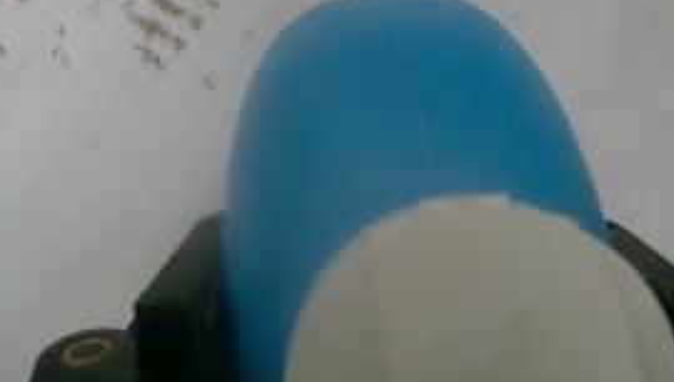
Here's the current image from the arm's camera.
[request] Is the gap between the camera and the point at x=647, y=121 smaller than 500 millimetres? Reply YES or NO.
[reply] YES
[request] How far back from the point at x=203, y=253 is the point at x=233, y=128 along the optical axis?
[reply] Roughly 140 millimetres.
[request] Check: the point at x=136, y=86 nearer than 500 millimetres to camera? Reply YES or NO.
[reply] YES
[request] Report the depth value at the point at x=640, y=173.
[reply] Roughly 233 millimetres.
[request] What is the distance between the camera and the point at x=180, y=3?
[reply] Close to 229 millimetres.
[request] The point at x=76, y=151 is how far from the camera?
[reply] Approximately 229 millimetres.
